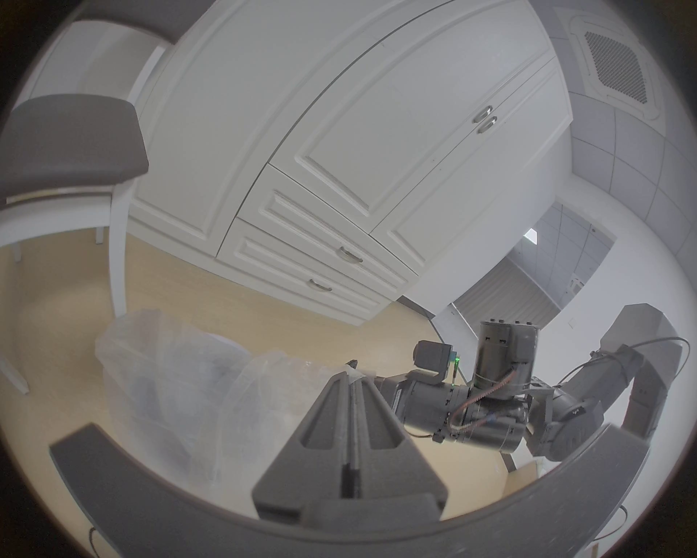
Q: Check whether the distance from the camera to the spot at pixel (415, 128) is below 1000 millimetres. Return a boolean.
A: true
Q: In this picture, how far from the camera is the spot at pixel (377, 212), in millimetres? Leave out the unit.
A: 610
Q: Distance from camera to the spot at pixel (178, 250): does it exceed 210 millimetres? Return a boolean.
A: true
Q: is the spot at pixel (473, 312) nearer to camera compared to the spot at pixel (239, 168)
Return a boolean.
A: false
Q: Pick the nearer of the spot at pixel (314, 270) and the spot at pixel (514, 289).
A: spot at pixel (314, 270)
